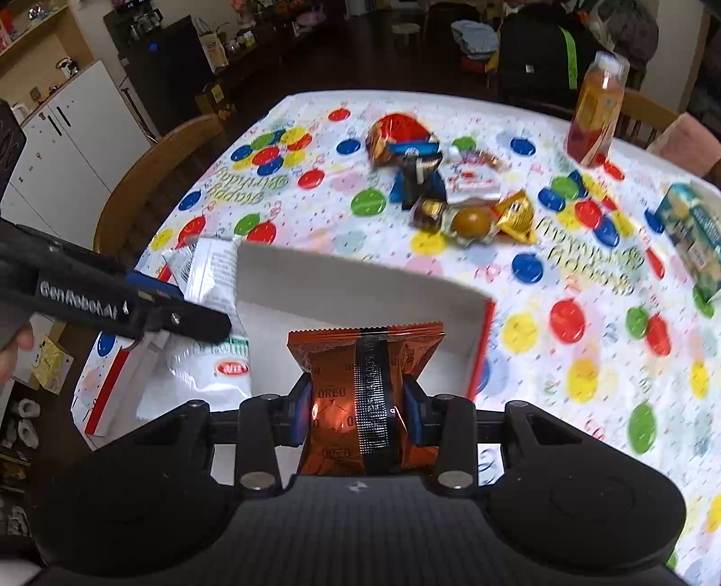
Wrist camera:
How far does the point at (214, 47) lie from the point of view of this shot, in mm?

I'd estimate 1825 mm.

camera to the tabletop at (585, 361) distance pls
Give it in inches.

The depth is 10.9 in.

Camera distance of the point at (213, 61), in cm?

Roughly 189.1 cm from the viewpoint.

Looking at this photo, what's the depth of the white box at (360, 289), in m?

0.270 m or so.

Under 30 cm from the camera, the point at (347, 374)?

Yes

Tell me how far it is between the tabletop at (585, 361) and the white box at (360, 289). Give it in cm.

Just about 23.6 cm.

